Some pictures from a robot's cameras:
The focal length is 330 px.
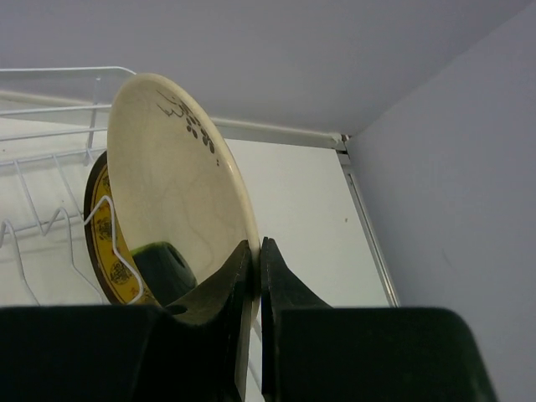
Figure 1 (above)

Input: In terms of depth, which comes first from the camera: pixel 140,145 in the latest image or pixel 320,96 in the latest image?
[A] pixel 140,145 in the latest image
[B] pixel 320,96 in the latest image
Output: [A] pixel 140,145 in the latest image
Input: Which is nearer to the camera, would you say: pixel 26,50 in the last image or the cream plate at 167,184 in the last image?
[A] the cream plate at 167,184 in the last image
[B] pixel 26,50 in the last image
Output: [A] the cream plate at 167,184 in the last image
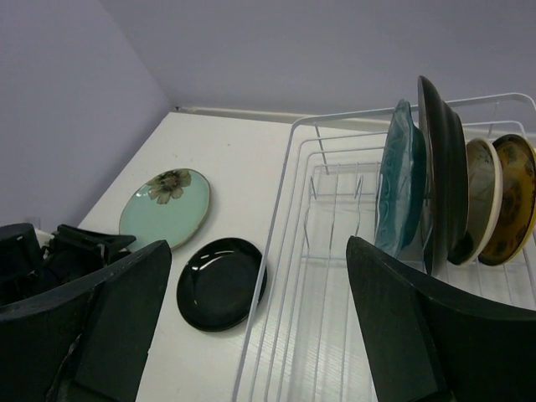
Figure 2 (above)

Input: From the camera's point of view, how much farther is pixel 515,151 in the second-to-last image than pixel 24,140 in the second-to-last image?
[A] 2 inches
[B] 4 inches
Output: [B] 4 inches
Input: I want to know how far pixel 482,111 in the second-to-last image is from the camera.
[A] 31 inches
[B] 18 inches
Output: [B] 18 inches
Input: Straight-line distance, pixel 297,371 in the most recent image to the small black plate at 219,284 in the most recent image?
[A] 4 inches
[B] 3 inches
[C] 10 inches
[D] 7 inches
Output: [D] 7 inches
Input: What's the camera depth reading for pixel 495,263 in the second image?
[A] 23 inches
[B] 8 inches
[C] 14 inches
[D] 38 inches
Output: [C] 14 inches
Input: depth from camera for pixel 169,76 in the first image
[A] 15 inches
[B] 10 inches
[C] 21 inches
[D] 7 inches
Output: [A] 15 inches
